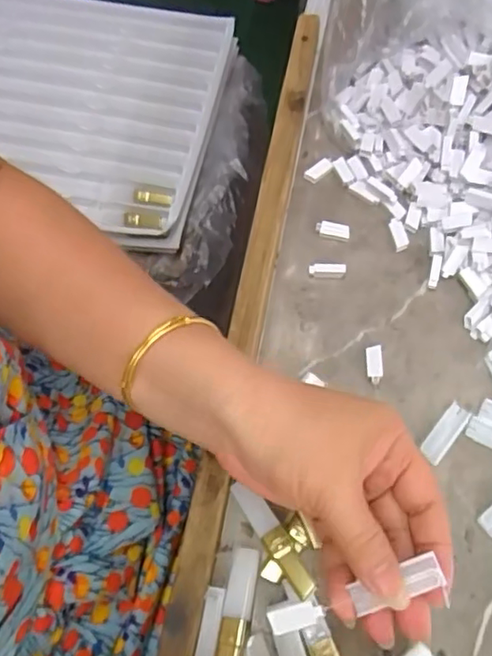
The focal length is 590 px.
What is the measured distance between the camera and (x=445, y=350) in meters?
0.384

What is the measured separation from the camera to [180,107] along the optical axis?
694 millimetres

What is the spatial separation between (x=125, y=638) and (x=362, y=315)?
0.851ft

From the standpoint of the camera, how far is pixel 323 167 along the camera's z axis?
44.0 cm

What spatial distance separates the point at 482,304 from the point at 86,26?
625 millimetres

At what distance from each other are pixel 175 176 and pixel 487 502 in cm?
46.1

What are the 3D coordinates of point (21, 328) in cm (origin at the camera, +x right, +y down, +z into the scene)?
(-11.6, -0.1, 31.7)

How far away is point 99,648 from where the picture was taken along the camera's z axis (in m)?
0.377

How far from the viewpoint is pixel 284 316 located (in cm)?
40.4

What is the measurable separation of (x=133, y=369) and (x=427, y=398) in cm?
19.1

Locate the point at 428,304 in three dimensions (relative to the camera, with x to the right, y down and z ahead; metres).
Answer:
(0.129, -0.017, 0.400)

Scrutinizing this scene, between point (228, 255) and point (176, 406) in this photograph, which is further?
point (228, 255)

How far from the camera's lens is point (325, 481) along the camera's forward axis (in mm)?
245

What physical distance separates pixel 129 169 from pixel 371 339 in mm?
390

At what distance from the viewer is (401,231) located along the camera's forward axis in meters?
0.417

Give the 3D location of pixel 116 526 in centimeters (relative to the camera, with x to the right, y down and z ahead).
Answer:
(-8.2, 12.9, 39.2)

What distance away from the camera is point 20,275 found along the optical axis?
0.308 meters

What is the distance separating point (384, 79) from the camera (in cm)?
44.4

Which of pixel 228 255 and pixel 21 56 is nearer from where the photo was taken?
pixel 228 255

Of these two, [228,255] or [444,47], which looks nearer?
[444,47]

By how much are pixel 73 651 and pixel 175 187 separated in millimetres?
444

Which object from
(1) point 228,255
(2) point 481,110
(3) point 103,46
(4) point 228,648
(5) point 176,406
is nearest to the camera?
(5) point 176,406

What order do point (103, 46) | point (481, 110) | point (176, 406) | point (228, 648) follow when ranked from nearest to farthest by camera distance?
point (176, 406) → point (228, 648) → point (481, 110) → point (103, 46)
